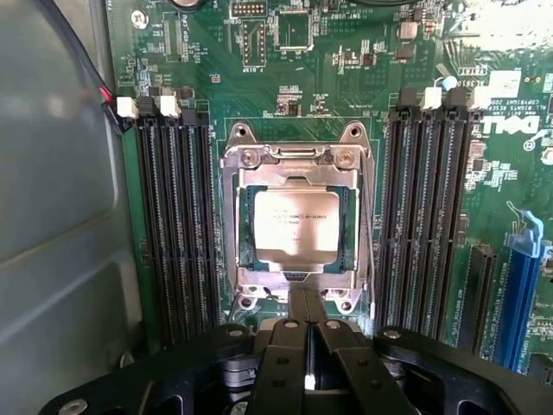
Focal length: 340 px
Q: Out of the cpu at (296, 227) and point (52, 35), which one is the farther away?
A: cpu at (296, 227)
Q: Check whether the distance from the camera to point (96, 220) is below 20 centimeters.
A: Yep.
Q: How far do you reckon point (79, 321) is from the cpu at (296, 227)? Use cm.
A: 11.0
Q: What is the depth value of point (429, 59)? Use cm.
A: 15.5
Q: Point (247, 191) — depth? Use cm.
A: 17.4
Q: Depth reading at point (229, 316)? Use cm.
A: 19.9
